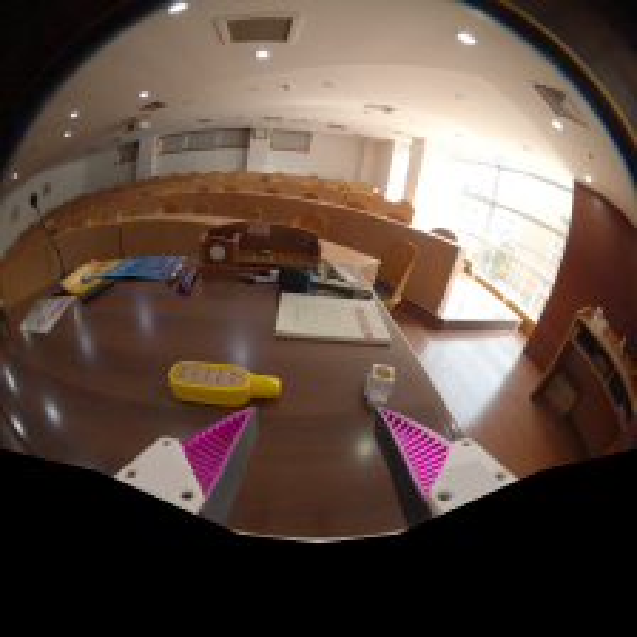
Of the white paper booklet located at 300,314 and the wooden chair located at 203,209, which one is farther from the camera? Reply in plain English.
Of the two, the wooden chair located at 203,209 and the white paper booklet located at 300,314, the farther is the wooden chair.
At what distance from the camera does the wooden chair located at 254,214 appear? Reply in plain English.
The distance between the camera and the wooden chair located at 254,214 comes out to 254.7 centimeters.
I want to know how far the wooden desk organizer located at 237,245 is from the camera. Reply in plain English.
From the look of it, the wooden desk organizer located at 237,245 is 74.4 centimeters from the camera.
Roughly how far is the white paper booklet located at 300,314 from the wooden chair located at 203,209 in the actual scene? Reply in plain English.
The vector from the white paper booklet located at 300,314 to the wooden chair located at 203,209 has a length of 300.5 centimeters.
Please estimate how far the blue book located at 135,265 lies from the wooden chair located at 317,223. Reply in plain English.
The direct distance between the blue book located at 135,265 and the wooden chair located at 317,223 works out to 216.9 centimeters.
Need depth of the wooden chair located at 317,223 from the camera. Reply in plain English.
The wooden chair located at 317,223 sits 259.8 centimeters from the camera.
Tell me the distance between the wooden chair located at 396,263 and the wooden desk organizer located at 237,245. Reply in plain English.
The segment joining the wooden chair located at 396,263 and the wooden desk organizer located at 237,245 has a length of 165.6 centimeters.
